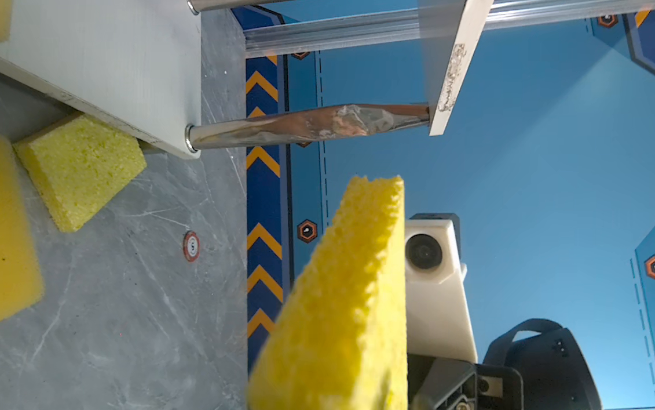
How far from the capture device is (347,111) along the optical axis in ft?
1.37

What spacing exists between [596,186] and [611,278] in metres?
0.17

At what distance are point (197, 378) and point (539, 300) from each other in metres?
0.61

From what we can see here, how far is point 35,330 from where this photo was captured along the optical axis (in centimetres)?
32.9

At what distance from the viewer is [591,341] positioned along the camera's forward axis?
2.278 feet

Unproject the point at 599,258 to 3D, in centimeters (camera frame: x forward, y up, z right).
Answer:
(71.3, -9.8, 52.9)

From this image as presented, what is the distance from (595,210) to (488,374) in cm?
68.3

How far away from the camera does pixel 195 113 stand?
0.47 metres

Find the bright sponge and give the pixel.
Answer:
(335, 369)

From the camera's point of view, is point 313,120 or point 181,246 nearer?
point 313,120

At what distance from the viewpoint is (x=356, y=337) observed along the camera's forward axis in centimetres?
6.8

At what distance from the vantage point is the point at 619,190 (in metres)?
0.72

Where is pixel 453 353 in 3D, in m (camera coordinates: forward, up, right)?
(0.227, -0.082, 0.076)

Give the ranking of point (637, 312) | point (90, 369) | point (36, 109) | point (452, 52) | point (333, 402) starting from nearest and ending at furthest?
point (333, 402) → point (452, 52) → point (36, 109) → point (90, 369) → point (637, 312)

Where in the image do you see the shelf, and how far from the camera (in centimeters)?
(106,8), 33.2 centimeters

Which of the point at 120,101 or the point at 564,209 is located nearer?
the point at 120,101

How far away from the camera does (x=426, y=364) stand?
0.714ft

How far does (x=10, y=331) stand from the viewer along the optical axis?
0.31 m

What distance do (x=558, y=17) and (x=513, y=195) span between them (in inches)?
14.95
